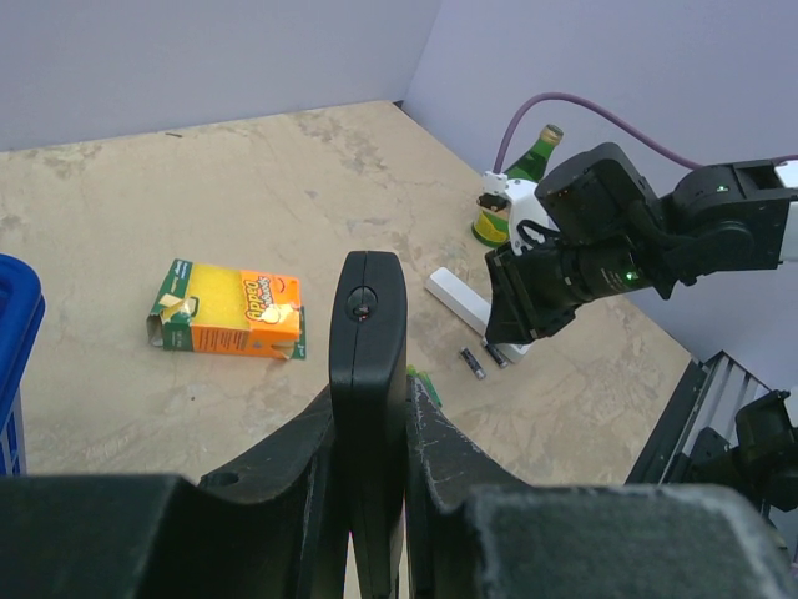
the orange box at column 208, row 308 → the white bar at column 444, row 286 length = 11.1 inches
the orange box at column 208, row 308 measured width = 3.1 inches
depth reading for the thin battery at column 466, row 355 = 22.1 inches
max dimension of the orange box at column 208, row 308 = 4.9 inches
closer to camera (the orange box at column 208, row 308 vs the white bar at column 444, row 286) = The orange box
